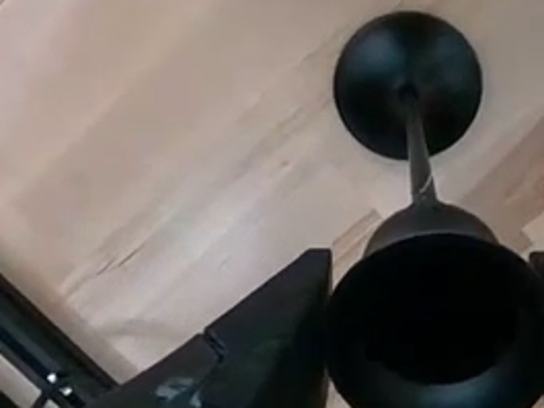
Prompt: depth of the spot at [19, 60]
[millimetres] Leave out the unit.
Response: 358

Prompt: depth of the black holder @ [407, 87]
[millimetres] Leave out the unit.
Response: 305

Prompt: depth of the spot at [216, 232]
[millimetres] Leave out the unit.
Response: 366

